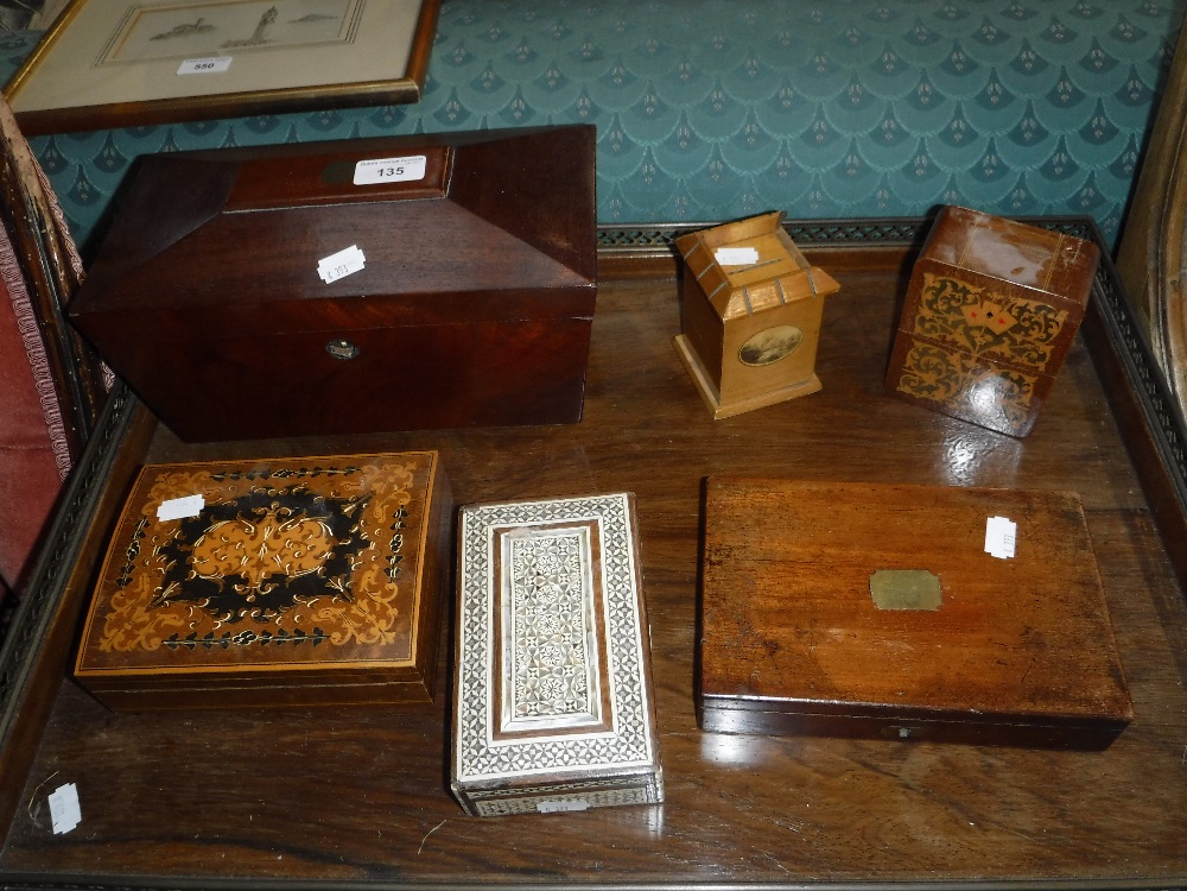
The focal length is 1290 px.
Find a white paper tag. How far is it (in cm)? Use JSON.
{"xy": [391, 170], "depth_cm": 74.7}
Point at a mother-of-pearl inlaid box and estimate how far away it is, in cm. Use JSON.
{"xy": [551, 661], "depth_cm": 65.0}
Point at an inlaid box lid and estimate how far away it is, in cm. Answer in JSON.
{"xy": [271, 583], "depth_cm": 67.8}
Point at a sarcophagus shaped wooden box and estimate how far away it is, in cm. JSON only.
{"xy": [351, 283], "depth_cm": 71.1}
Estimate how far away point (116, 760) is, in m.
0.686
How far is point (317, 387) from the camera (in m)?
0.772
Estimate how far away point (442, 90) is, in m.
0.858
